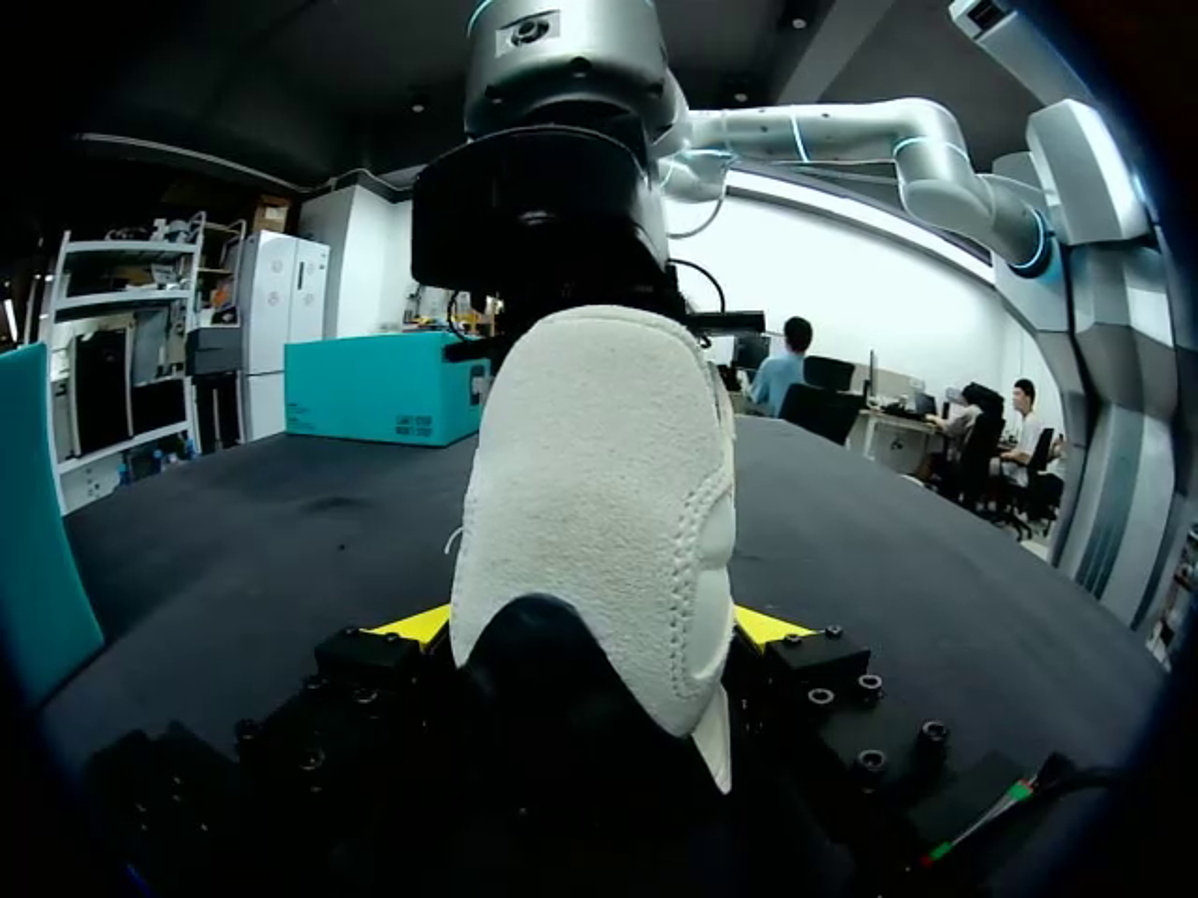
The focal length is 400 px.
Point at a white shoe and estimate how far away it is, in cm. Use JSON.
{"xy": [601, 509], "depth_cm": 6.8}
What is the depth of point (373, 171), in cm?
254.0
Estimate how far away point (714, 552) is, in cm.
7.3
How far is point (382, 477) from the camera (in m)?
0.33
